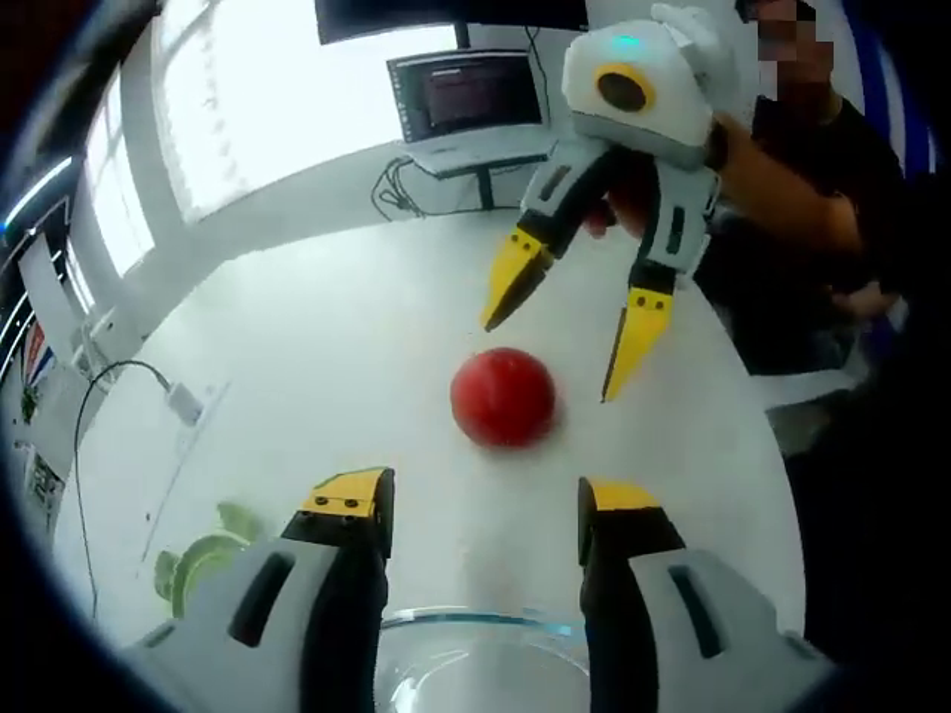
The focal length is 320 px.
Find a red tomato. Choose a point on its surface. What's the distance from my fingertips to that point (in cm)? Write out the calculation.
Where the fingertips would meet: at (479, 467), depth ~ 12.4 cm
Red tomato: at (502, 389), depth ~ 18.9 cm
Forward = object depth - fingertip depth = 18.9 - 12.4 = 6.5 cm
Right of the fingertips ~ 1.3 cm
Down from the fingertips ~ -2.4 cm
Distance = sqrt(forward**2 + right**2 + down**2) = sqrt(6.5**2 + 1.3**2 + (-2.4)**2) = 7.0 cm
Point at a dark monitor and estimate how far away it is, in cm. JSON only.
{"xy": [464, 89], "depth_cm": 55.2}
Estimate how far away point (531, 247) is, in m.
0.16
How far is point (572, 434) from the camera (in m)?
0.22
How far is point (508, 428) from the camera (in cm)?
18.9
